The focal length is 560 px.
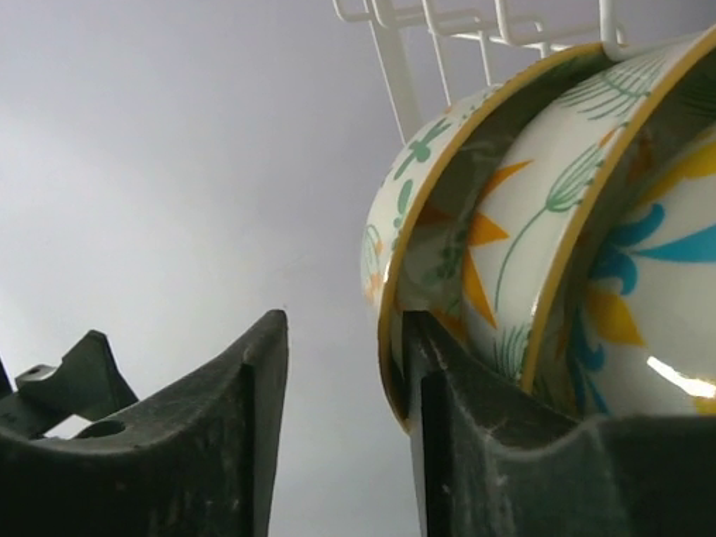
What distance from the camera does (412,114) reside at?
30.1 cm

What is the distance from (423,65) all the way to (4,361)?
0.728 meters

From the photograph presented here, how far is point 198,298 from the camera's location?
657 mm

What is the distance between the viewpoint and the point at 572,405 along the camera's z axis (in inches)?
3.82

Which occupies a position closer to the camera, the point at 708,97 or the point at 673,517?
the point at 673,517

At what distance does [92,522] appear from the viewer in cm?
5.0

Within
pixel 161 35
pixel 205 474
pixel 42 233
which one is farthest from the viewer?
pixel 42 233

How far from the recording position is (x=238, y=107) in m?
0.554

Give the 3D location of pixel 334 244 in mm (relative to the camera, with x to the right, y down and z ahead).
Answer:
(-24, -25, 577)

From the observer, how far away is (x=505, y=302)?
0.332 ft

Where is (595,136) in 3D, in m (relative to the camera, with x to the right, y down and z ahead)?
(0.040, -0.022, 0.091)

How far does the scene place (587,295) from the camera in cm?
9.3

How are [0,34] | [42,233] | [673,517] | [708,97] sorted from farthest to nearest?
[42,233] → [0,34] → [708,97] → [673,517]

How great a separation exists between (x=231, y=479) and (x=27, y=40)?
26.75 inches

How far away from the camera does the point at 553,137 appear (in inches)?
4.11

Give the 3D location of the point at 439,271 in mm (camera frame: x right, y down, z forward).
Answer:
(19, 1, 128)

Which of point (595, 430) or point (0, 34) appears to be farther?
point (0, 34)

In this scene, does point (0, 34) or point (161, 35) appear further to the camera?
point (0, 34)

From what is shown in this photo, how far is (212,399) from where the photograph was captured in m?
0.087

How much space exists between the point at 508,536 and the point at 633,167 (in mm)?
69

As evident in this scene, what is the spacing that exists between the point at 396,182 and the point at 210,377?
0.064 m

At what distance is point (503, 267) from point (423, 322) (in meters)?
0.031

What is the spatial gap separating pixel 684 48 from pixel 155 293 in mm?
659
